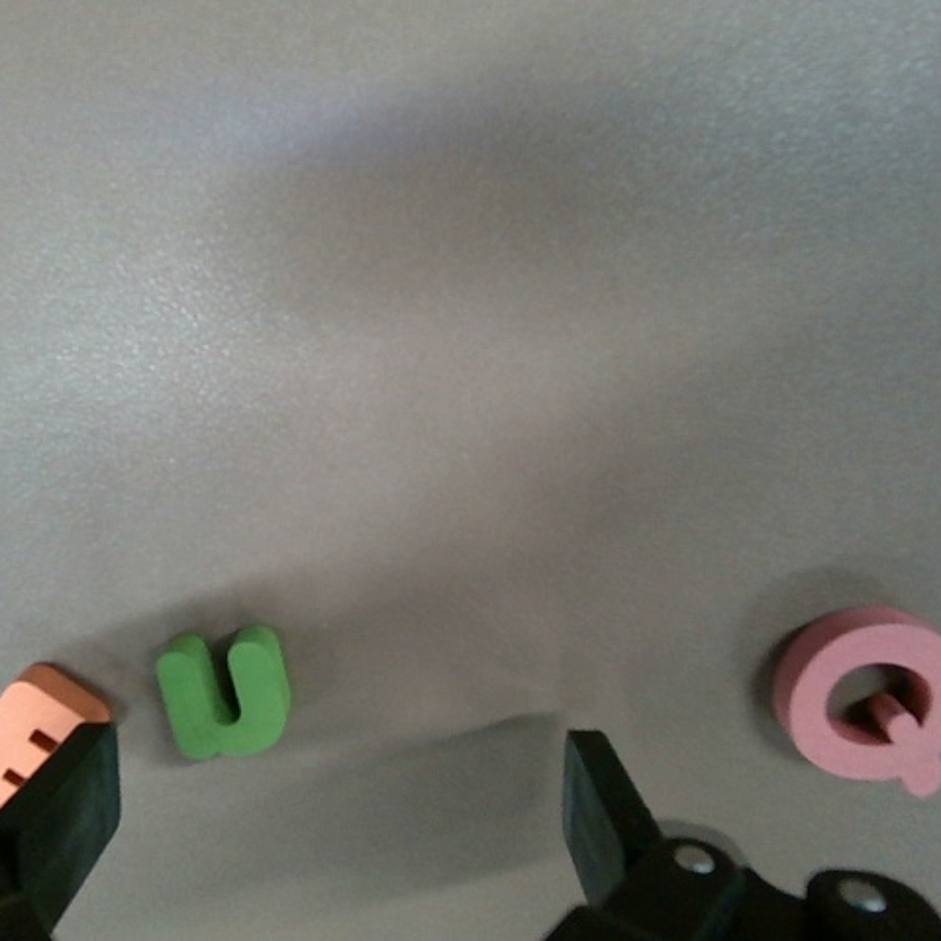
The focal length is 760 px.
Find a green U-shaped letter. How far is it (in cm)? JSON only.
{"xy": [208, 726], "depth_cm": 14.9}
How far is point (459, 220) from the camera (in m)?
0.130
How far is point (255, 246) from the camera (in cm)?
13.3
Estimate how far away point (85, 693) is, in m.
0.156
